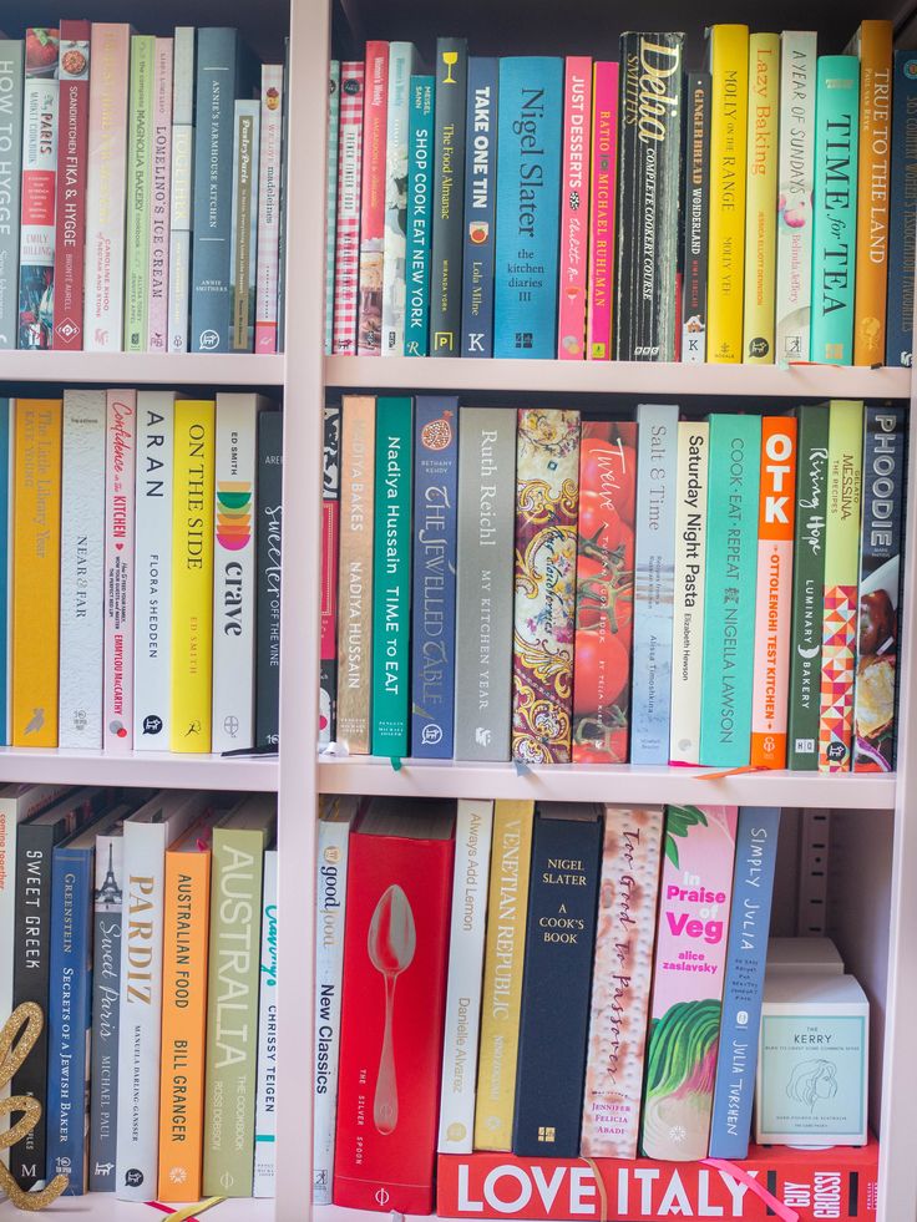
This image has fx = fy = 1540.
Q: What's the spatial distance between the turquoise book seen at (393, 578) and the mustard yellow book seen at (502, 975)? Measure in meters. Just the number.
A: 0.297
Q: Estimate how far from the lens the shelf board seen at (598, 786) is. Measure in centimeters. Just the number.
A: 105.8
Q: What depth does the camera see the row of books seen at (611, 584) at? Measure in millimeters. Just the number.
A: 1087
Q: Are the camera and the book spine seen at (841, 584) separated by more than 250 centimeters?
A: No.
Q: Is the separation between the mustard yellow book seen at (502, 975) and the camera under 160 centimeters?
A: Yes.
